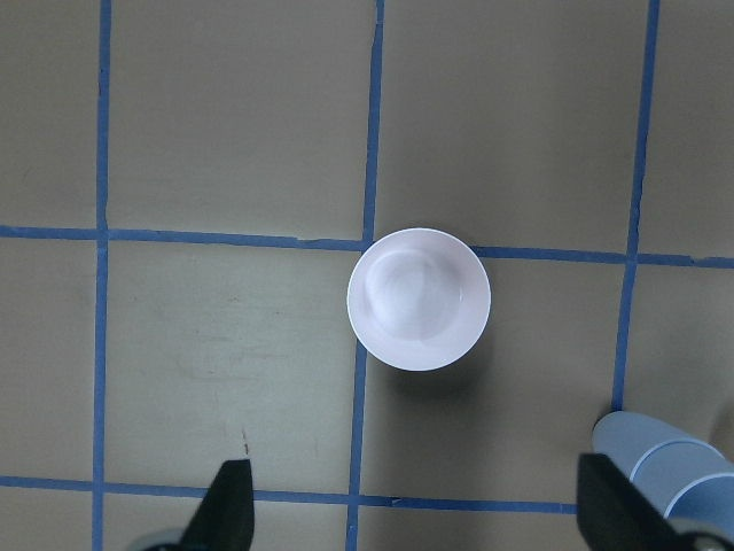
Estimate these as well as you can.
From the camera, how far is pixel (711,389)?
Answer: About 49.1 centimeters.
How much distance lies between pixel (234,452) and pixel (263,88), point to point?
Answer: About 33.2 centimeters.
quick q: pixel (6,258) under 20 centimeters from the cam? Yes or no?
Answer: No.
